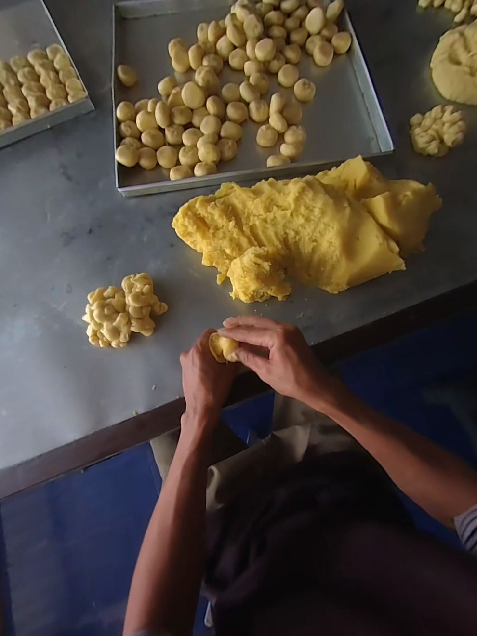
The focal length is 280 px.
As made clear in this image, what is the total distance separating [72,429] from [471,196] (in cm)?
78.1

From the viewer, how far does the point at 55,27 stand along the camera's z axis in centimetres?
64.2

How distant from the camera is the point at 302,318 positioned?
45.8cm

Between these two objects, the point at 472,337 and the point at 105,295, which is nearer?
the point at 105,295

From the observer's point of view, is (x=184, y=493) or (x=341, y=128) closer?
(x=184, y=493)

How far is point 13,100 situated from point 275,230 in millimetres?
621

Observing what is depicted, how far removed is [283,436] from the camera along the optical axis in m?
0.526

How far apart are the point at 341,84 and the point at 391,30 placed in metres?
0.165

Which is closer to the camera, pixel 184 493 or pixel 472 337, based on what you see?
pixel 184 493

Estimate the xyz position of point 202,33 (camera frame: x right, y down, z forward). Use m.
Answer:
(-0.079, -0.624, 0.620)

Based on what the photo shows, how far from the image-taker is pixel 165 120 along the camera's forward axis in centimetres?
54.4

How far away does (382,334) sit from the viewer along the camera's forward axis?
1186 mm

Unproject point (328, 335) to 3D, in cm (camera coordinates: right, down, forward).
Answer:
(14.2, 2.8, 44.8)

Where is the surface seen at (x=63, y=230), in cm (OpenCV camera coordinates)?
(-31.7, -16.0, 51.3)

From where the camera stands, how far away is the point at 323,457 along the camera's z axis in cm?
48.2

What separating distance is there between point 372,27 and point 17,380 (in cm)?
97.9

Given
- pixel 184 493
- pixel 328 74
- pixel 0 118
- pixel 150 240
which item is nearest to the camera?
pixel 184 493

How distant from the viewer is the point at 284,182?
1.405ft

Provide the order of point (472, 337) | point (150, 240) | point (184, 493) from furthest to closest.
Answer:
1. point (472, 337)
2. point (150, 240)
3. point (184, 493)

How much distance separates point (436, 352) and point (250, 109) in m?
1.082

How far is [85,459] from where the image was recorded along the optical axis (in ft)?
1.364

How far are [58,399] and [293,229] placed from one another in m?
0.457

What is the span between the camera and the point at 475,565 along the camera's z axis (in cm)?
26.2
